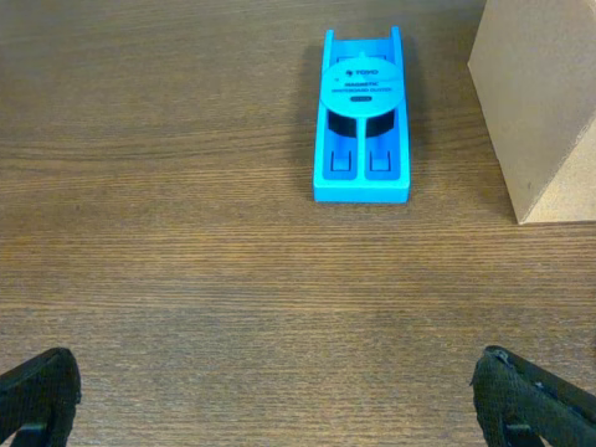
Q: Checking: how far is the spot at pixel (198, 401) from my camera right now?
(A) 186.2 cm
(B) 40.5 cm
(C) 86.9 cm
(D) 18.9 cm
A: D
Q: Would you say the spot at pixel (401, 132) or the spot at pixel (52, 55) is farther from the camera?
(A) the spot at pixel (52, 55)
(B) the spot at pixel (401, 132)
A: A
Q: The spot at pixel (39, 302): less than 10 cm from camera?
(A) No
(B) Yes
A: A
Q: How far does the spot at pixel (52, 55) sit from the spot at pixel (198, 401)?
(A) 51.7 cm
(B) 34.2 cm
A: B
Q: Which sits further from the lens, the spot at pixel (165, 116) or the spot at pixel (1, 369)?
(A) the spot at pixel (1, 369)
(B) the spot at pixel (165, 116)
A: B
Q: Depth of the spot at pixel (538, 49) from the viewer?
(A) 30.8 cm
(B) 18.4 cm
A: B
